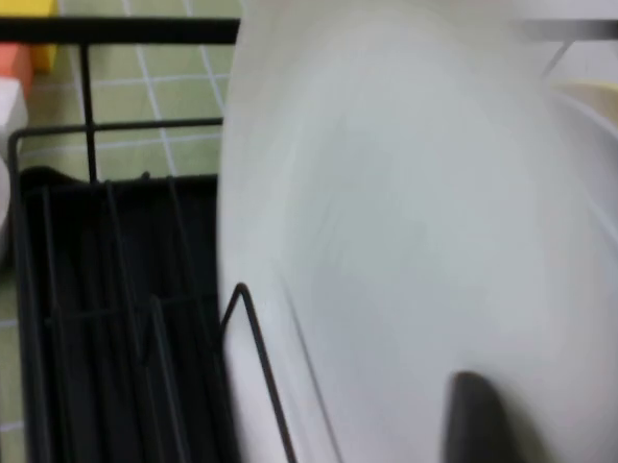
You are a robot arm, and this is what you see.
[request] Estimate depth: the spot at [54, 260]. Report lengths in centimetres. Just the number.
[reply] 29.4
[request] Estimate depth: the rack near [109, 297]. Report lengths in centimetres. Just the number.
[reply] 29.2
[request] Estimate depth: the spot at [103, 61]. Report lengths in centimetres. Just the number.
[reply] 38.4
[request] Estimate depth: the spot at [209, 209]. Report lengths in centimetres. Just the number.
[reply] 32.8
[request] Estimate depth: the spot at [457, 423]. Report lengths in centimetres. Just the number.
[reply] 9.3
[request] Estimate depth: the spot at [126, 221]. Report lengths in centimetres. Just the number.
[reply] 31.3
